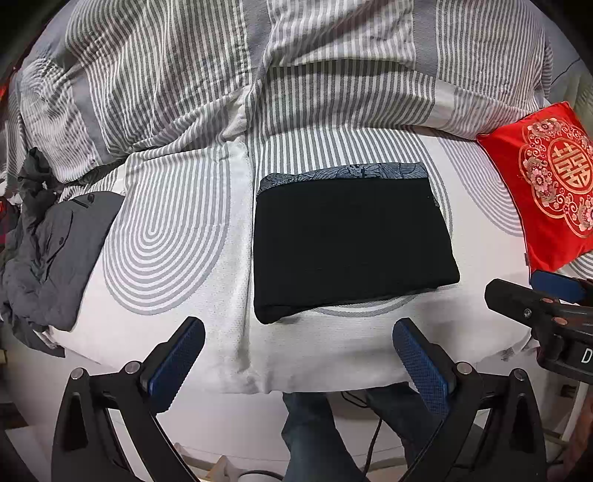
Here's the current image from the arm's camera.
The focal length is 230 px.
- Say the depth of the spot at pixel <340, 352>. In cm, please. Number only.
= 30.6
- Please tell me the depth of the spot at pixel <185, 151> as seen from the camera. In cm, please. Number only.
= 40.6
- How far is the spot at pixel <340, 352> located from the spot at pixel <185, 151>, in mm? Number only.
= 477
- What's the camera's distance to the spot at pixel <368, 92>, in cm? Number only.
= 33.3
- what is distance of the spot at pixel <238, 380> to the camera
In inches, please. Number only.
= 12.8
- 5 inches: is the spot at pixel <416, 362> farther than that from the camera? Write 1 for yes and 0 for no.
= 0
